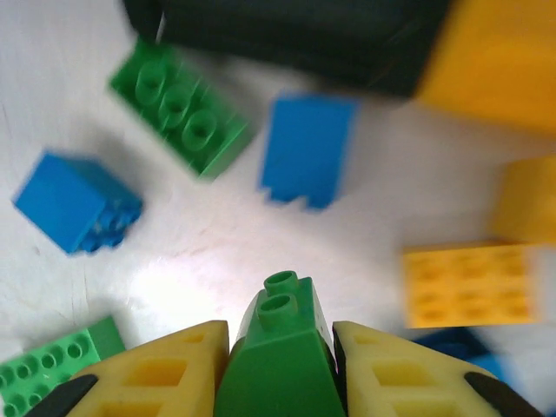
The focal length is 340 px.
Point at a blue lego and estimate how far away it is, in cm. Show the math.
Location: (74, 200)
Opposite edges: (49, 236), (106, 170)
Size in the image = √((106 − 49)² + (236 − 170)²) = 87 px
True size ≈ 4.2 cm
Distance = focal length × true size / size in the image = 340 × 4.2 / 87 = 16.4 cm
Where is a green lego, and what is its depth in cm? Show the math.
Location: (175, 100)
Opposite edges: (129, 57), (233, 160)
Size in the image = √((233 − 129)² + (160 − 57)²) = 146 px
True size ≈ 6.6 cm
Distance = focal length × true size / size in the image = 340 × 6.6 / 146 = 15.4 cm
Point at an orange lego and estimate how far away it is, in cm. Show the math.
Location: (478, 286)
Opposite edges: (407, 289), (531, 282)
Size in the image = √((531 − 407)² + (289 − 282)²) = 124 px
True size ≈ 4.7 cm
Distance = focal length × true size / size in the image = 340 × 4.7 / 124 = 12.9 cm
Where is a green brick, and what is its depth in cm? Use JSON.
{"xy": [281, 371], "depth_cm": 6.8}
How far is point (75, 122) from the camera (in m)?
0.185
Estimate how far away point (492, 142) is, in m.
0.152
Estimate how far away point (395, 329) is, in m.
0.162
